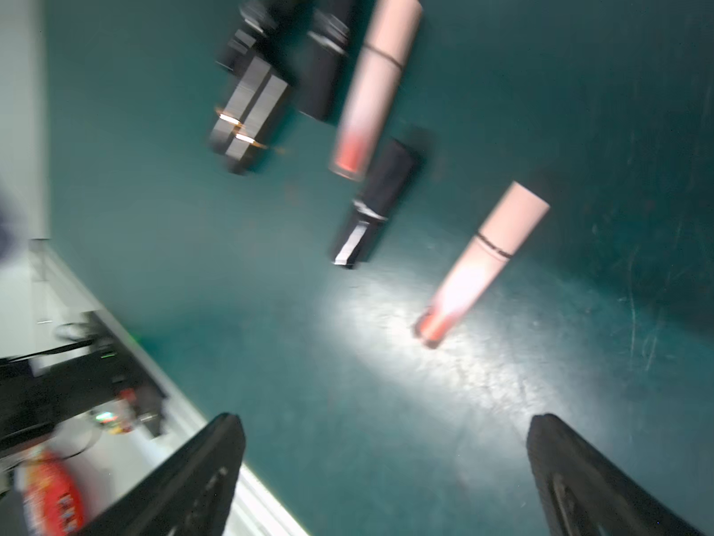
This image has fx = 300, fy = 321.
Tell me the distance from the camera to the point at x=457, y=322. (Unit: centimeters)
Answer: 16.5 centimeters
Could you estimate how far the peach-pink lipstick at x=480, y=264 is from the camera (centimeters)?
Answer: 14.7 centimeters
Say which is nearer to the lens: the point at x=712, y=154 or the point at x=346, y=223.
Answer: the point at x=712, y=154
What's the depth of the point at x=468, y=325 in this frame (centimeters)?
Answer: 16.2 centimeters
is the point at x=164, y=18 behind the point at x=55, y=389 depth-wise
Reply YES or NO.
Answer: NO
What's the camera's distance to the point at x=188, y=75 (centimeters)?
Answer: 26.1 centimeters
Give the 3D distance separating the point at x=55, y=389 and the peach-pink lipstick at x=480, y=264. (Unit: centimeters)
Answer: 44.8 centimeters
